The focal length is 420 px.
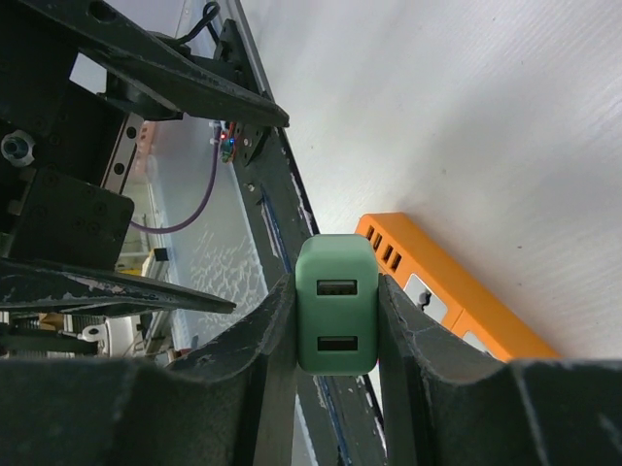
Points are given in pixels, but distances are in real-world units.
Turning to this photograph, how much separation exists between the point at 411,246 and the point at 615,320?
0.116 meters

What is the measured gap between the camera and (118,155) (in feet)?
0.721

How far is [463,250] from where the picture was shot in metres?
0.255

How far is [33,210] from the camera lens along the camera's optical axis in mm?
184

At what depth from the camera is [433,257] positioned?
0.257 m

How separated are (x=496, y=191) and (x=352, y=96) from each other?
16.1 cm

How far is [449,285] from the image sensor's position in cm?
23.5

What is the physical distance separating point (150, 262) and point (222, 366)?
89.3 cm

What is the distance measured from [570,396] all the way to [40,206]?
0.206 metres

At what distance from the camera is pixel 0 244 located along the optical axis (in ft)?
0.614

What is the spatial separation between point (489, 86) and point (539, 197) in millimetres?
72

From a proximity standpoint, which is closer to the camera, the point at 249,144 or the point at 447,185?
the point at 447,185

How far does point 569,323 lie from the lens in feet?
0.658

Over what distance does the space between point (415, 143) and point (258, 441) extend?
0.835ft

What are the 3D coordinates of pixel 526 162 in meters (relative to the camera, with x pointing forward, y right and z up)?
(0.218, 0.116, 0.038)

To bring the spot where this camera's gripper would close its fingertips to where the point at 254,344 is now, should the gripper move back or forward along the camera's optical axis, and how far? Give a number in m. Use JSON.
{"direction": "back", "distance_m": 0.063}

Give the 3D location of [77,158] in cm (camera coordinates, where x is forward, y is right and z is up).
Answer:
(21.1, -11.2, 3.6)

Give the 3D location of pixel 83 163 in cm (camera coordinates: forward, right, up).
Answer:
(21.3, -11.1, 3.4)

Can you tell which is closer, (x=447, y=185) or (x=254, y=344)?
(x=254, y=344)

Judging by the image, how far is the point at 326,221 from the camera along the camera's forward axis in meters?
0.387

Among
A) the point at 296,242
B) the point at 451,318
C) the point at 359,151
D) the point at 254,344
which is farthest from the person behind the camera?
the point at 296,242

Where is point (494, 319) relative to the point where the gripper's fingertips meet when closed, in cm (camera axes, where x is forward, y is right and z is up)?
(6.8, 8.8, -2.9)

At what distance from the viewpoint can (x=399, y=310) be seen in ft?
0.343

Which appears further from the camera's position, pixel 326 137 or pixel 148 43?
pixel 326 137

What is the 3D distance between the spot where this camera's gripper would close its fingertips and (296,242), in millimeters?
281

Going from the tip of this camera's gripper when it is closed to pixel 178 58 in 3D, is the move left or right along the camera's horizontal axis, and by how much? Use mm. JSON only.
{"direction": "left", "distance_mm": 64}

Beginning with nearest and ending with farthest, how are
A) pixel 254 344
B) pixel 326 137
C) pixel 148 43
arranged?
pixel 254 344
pixel 148 43
pixel 326 137
